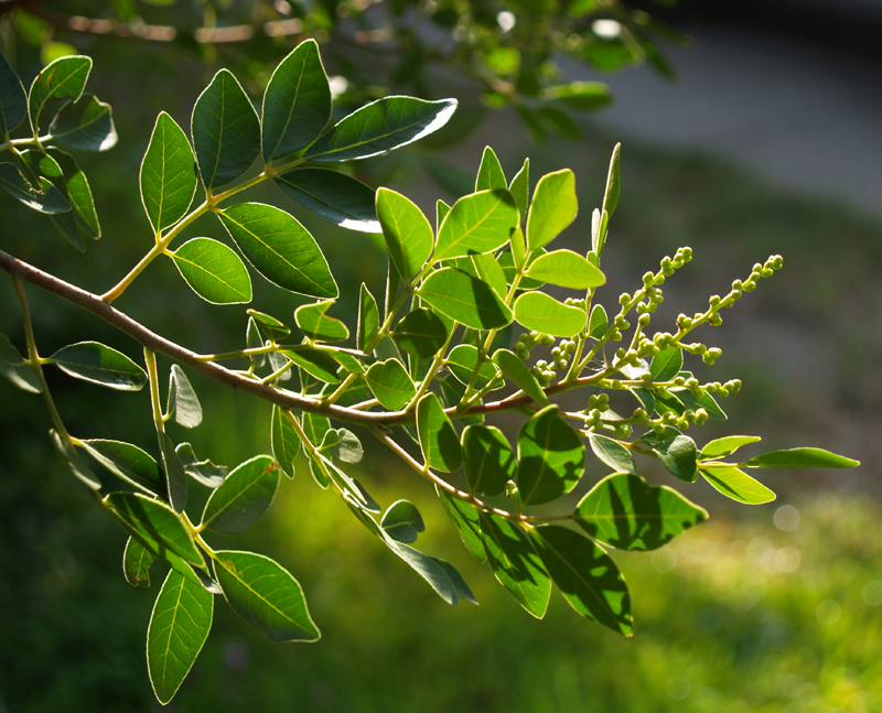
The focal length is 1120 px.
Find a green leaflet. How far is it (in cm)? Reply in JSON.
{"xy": [380, 128], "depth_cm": 32.5}
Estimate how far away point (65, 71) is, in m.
0.35
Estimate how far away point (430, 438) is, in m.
0.30
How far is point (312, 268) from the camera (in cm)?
32.8
